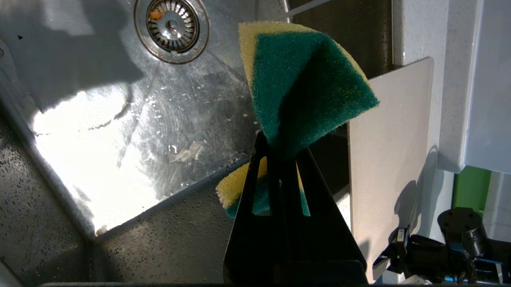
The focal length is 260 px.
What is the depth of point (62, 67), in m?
0.331
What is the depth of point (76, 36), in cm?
33.6
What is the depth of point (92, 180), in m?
0.370
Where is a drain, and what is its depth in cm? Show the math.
Position in the image: (171, 20)
Opposite edges: (137, 31), (208, 31)
Apparent size = 208 - 137 = 71 px
Actual size: about 11.2 cm
Distance = focal length * actual size / apparent size = 260 * 11.2 / 71 = 41.0 cm
